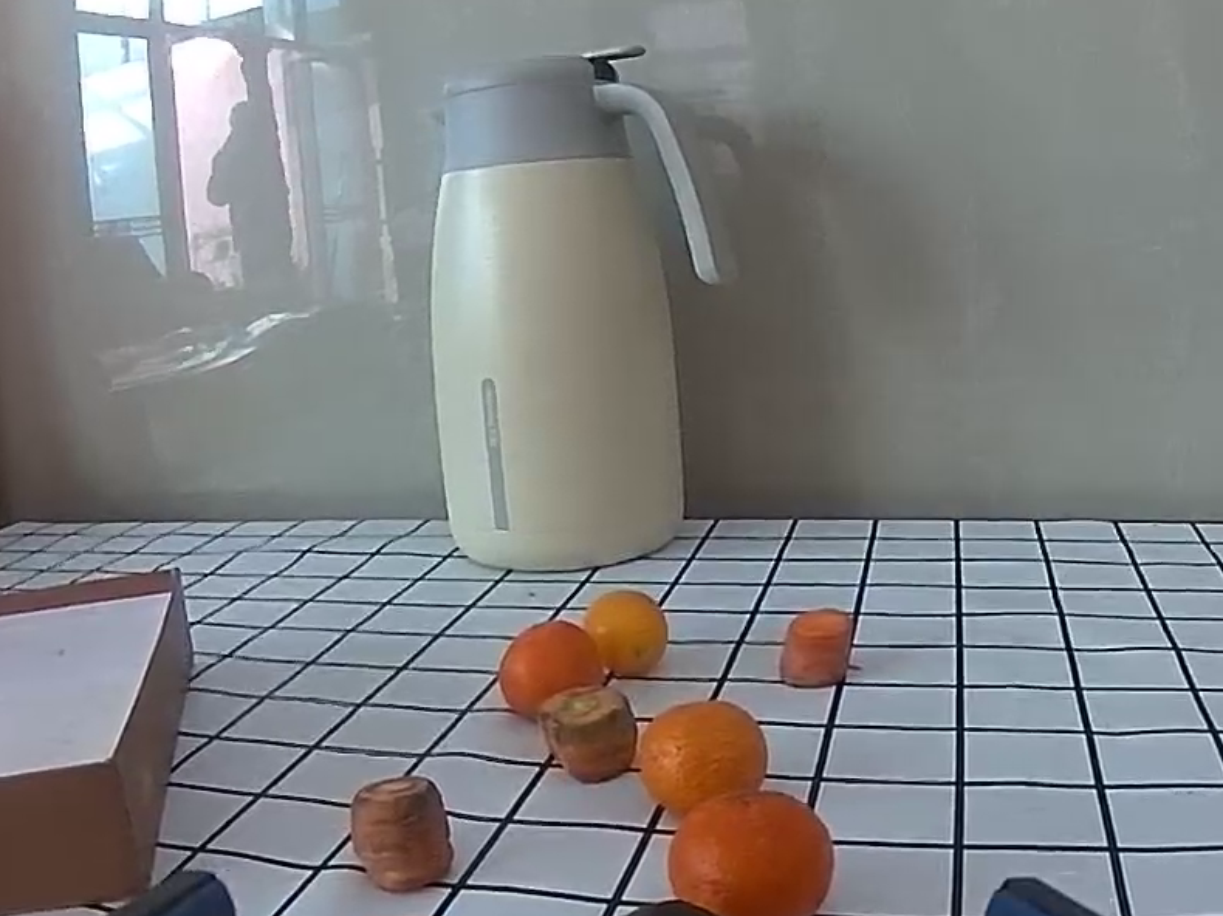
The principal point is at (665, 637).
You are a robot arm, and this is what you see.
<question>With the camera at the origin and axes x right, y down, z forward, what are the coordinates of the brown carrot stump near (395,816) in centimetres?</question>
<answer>(-6.4, 5.7, 32.4)</answer>
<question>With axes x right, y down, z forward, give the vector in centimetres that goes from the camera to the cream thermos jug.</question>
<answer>(-3.1, -9.2, 59.1)</answer>
